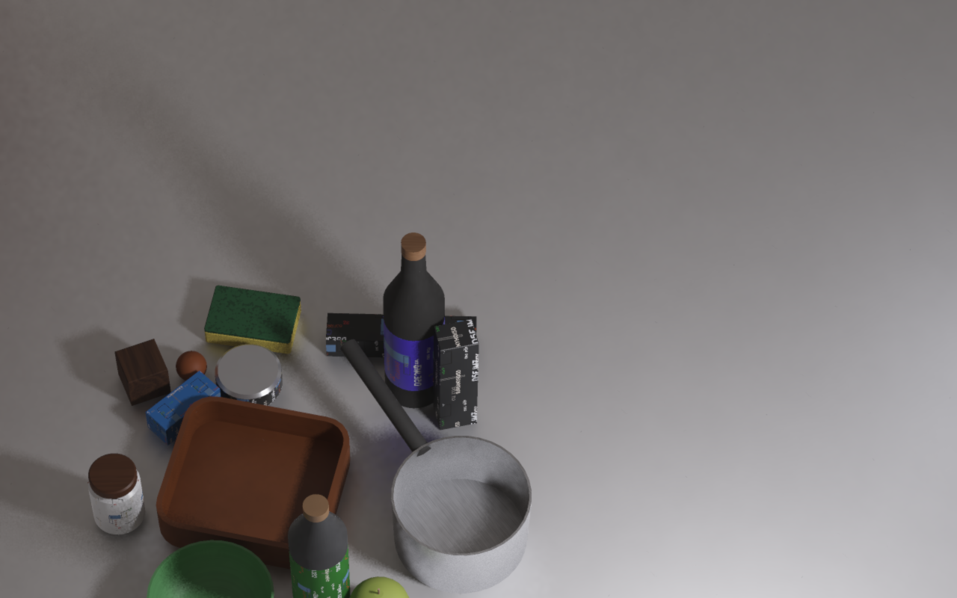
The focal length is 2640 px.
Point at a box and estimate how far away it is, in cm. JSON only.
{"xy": [177, 406], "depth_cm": 332.0}
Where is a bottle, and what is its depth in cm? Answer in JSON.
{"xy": [412, 326], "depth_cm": 322.0}
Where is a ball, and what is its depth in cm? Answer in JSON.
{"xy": [191, 364], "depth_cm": 335.6}
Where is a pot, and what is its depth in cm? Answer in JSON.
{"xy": [452, 500], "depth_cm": 328.2}
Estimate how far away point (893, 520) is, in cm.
328.0
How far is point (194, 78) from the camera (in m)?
3.685
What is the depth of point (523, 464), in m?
3.320
